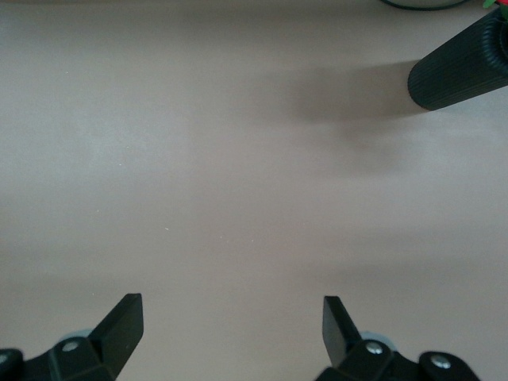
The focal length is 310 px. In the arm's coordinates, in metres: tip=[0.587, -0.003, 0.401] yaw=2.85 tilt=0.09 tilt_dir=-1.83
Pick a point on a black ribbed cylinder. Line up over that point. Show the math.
Black ribbed cylinder: at (468, 67)
Spot straight below the gripper: (248, 217)
Gap right in the picture ≈ 0.300 m
Gap up in the picture ≈ 0.215 m
Picture right, in the arm's axes = (cos(yaw), sin(yaw)) = (cos(2.85), sin(2.85)) = (-0.958, 0.287)
Picture up, in the arm's axes = (-sin(yaw), cos(yaw)) = (-0.287, -0.958)
Move = gap right × picture right + gap up × picture up = 0.300 × (-0.958, 0.287) + 0.215 × (-0.287, -0.958) = (-0.349, -0.120) m
Target = tip + move = (0.587, -0.003) + (-0.349, -0.120) = (0.238, -0.123) m
Length of the move = √((-0.349)² + (-0.120)²) = 0.369 m
Lined up before moving (within 0.02 m)? 0.369 ≥ 0.02, so no
